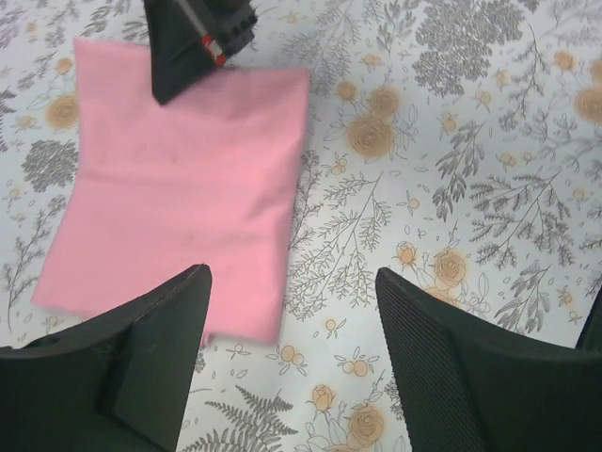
Prompt: Should the end effector go left or right so it's aligned with the floral cloth near column 452, row 171?
Response: Compared with the jaws, the floral cloth near column 452, row 171 is off to the right.

Prompt: Find: distance between gripper tips and the pink cloth near column 184, row 183. Measure in cm. Round it.
Response: The pink cloth near column 184, row 183 is located 21 cm from the end effector's fingertips.

Prompt: How far to go forward till I'm level with the floral cloth near column 452, row 171? Measure in cm. Round it.
Response: Projected onto the approach axis, the distance from the fingertips to the floral cloth near column 452, row 171 comes to 18 cm.

